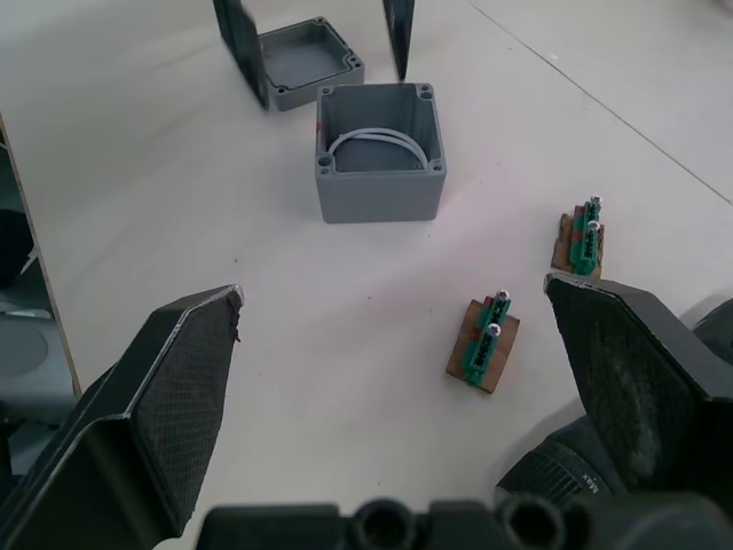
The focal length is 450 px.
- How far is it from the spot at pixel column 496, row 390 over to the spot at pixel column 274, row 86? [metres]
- 0.251 metres.
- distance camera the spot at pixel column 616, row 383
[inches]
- 3.0 inches.
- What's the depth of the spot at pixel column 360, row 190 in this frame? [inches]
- 9.7 inches.
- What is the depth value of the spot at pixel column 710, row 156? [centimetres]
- 30.2 centimetres.
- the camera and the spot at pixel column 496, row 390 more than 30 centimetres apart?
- No.
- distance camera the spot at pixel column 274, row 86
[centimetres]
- 32.0 centimetres.
